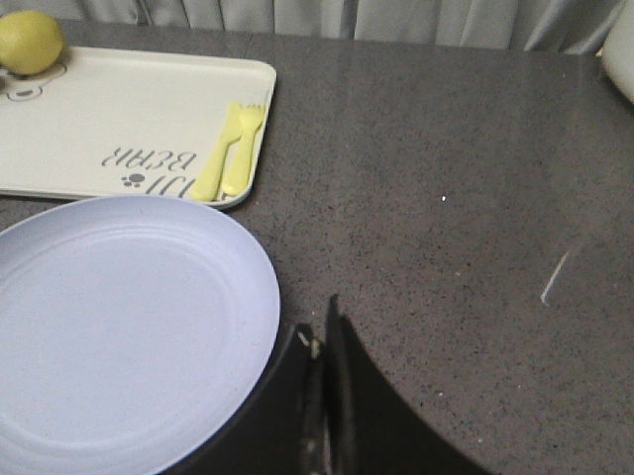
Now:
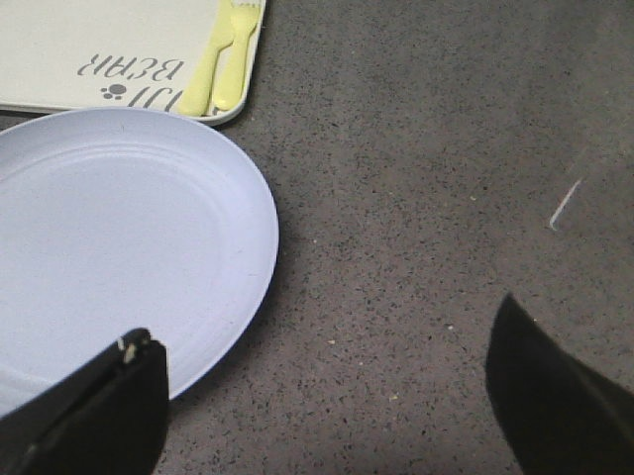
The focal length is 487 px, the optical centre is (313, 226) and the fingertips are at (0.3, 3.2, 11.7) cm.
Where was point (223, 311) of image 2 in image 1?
[227, 379]
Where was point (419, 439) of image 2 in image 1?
out of view
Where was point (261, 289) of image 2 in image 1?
[263, 358]
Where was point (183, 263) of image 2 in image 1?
[191, 334]
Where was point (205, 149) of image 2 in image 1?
[214, 230]
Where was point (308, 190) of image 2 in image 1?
[307, 266]
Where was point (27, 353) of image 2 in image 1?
[44, 419]
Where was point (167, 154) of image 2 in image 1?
[180, 235]
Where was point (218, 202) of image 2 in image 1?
[225, 277]
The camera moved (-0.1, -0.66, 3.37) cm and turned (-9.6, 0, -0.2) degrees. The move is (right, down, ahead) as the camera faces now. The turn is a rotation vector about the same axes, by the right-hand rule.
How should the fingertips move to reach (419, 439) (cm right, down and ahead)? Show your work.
Same point in image 1: out of view, so can't triangulate
Depth: about 25.7 cm
Right of the camera = (x - centre x) * depth / focal length = (419 - 313) * 25.7 / 487 = 5.6 cm
Down from the camera = (y - centre y) * depth / focal length = (439 - 226) * 25.7 / 487 = 11.2 cm
Offset = (right, down, depth) - fingertips = (5.6, 11.2, 25.7) - (0.3, 3.2, 11.7) = (5.3, 8.0, 14.0) cm
If I closed now, would that point be between the fingertips? no
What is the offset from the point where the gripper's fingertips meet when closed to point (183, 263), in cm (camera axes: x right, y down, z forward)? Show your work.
Same point in image 1: (191, 334)
Lens distortion: small
Without the rotation = (191, 334) rotated by (9.6, 0, 0.2) degrees = (194, 250)
Parallax in y = 250 - 263 = -13 px
Pixels from centre = 250 - 226 = 24 px
Depth = (focal length * move down - pixels from centre * move ahead) / parallax = (487 * (-0.66) - 24 * 3.37) / (-13) = (-321.42 - 80.88) / (-13) = -402.3 / (-13) = 30.9 cm
Right of the camera = (x - centre x) * depth / focal length = (183 - 313) * 30.9 / 487 = -8.2 cm
Down from the camera = (y - centre y) * depth / focal length = (263 - 226) * 30.9 / 487 = 2.3 cm
Offset = (right, down, depth) - fingertips = (-8.2, 2.3, 30.9) - (0.3, 3.2, 11.7) = (-8.5, -0.9, 19.2) cm
If I closed now, would that point be between the fingertips? no
